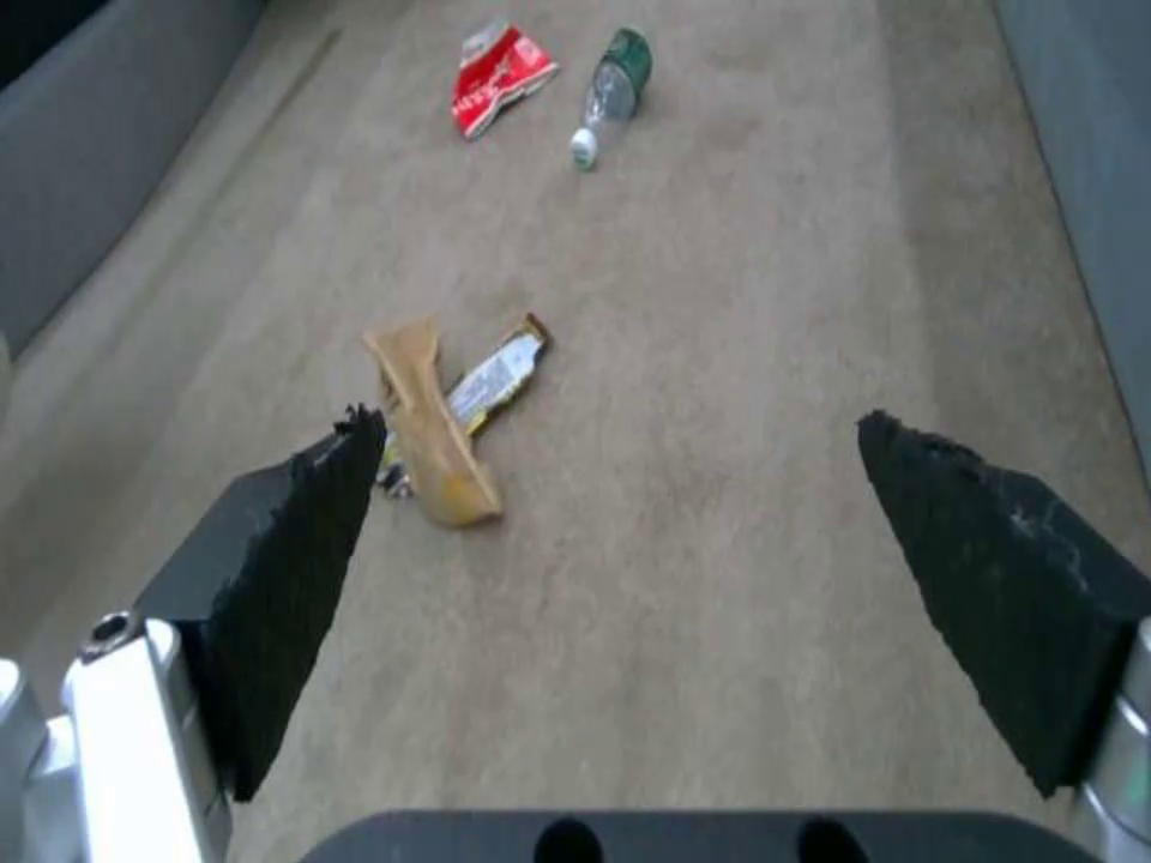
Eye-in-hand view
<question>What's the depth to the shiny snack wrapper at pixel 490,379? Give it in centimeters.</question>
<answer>The depth is 55.1 cm.</answer>
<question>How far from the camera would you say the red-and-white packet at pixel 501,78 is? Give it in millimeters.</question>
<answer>It's 844 mm away.</answer>
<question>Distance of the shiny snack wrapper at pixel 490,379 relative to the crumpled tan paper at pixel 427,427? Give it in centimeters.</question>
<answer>Looks like 9.0 cm.</answer>
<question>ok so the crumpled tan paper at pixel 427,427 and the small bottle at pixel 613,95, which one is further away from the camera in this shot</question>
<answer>Farther: the small bottle</answer>
